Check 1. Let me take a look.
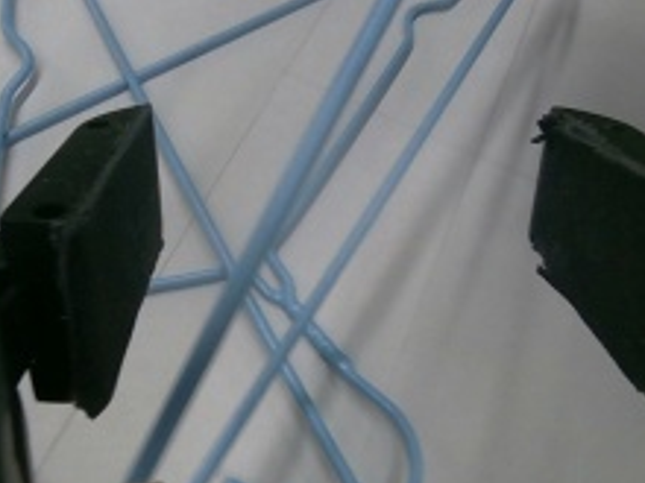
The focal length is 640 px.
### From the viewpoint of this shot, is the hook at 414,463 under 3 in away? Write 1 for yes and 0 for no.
0

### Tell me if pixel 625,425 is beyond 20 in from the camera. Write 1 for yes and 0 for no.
0

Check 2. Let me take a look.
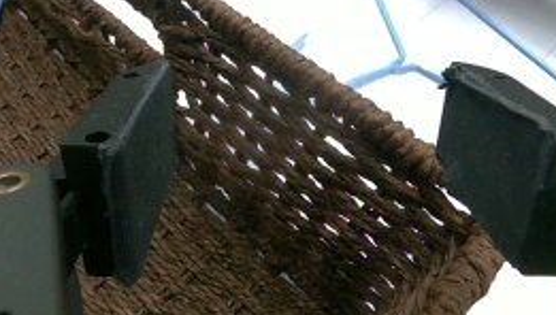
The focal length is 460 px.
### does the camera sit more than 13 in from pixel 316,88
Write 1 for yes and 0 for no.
0

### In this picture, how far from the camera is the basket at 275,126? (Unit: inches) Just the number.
6.9

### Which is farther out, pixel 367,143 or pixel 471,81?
pixel 367,143

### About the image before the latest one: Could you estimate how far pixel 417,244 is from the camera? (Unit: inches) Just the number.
9.9

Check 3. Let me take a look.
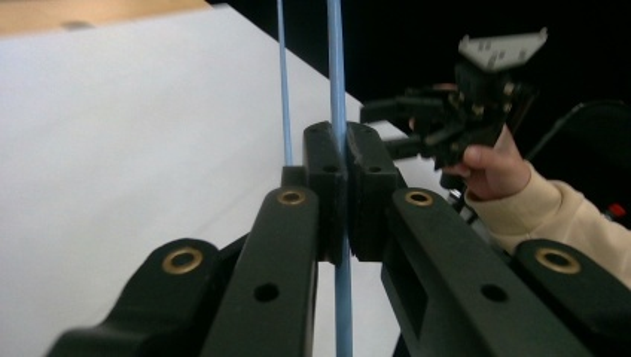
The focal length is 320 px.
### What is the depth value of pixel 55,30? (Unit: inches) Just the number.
15.6

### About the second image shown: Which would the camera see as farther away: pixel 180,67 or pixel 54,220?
pixel 180,67

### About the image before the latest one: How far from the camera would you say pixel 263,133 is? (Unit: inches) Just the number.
7.1

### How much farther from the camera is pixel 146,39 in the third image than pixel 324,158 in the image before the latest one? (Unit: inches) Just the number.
10.5

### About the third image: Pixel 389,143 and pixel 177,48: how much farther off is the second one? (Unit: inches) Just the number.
5.2

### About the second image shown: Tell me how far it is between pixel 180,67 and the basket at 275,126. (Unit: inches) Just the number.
2.3

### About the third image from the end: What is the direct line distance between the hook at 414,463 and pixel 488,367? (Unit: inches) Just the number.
1.8

